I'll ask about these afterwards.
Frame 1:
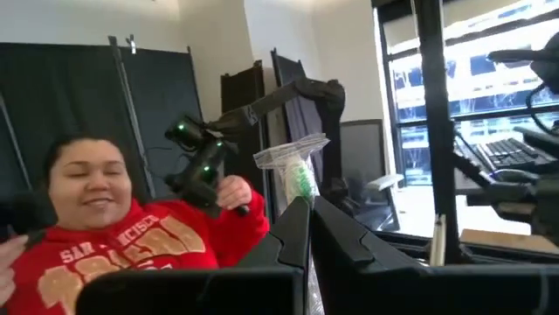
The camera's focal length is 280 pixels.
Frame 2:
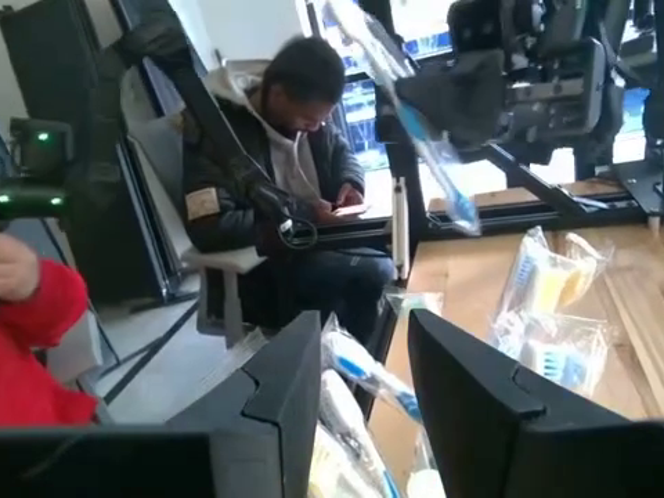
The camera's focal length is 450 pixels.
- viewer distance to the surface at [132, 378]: 7 feet
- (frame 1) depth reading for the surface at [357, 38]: 11 feet
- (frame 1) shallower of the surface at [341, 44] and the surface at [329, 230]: the surface at [329, 230]
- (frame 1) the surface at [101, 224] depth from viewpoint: 2 feet
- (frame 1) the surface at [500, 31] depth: 8 feet
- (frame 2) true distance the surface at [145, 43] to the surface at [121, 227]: 7 feet
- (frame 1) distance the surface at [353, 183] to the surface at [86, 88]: 6 feet
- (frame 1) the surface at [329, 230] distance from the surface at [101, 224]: 2 feet
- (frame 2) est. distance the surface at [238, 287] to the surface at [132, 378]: 4 feet
